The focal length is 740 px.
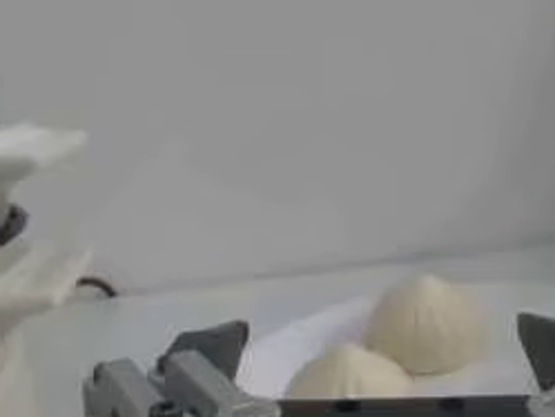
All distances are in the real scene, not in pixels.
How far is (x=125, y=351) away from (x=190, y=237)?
14.6 centimetres

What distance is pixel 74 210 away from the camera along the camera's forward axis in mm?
694

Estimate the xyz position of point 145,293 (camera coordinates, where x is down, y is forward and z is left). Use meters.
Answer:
(0.079, 0.714, 0.120)

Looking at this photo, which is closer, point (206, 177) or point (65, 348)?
point (65, 348)

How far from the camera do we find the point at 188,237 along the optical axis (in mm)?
705

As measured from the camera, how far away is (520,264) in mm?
679

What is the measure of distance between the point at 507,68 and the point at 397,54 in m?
0.110

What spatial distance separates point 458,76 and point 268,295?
0.271 metres

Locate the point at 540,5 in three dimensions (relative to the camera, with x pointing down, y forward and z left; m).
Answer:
(-0.195, 0.673, -0.253)

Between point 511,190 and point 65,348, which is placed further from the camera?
point 511,190

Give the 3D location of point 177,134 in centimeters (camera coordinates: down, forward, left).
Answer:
(-6.7, 68.2, 8.9)

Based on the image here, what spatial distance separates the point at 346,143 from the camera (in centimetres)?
69.3

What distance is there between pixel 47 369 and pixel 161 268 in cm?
16.0

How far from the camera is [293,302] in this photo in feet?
2.128

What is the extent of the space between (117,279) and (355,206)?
0.234 meters

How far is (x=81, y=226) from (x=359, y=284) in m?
0.260

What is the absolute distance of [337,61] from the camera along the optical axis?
673 millimetres

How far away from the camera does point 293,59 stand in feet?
2.199

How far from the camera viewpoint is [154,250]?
70.7 cm

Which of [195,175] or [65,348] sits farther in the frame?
[195,175]

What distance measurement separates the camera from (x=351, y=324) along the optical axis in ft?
1.752
